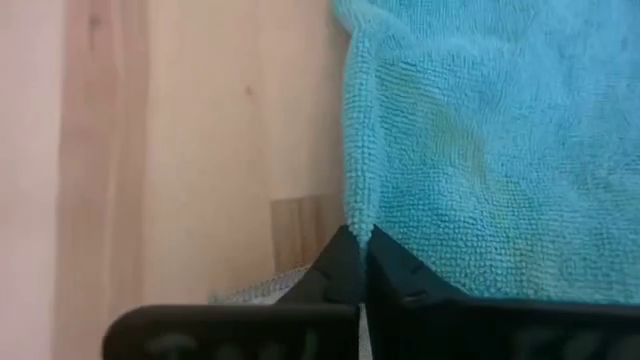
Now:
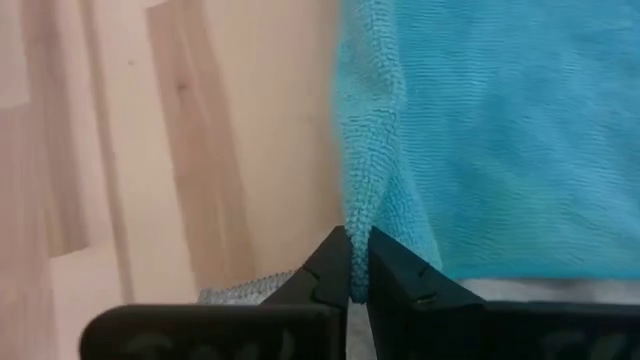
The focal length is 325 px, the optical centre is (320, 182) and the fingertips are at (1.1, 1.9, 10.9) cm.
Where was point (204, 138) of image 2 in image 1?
[112, 89]
